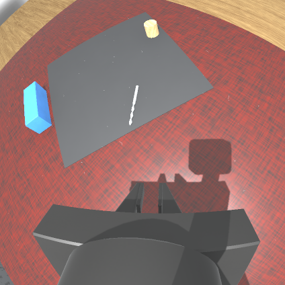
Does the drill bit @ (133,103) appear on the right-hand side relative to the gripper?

no

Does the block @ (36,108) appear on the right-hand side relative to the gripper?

no

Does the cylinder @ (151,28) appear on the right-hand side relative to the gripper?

no

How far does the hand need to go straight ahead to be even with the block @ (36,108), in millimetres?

152 millimetres

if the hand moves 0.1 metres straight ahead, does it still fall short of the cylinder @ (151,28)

yes

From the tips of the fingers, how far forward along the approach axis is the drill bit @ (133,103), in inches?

6.6 inches

